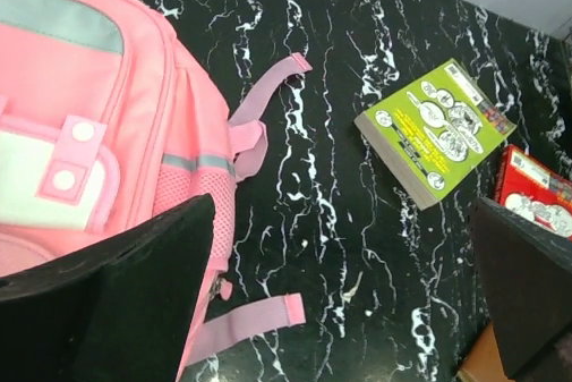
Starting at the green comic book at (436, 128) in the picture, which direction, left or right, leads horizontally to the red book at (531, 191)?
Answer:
Right
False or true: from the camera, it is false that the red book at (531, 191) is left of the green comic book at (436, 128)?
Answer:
True
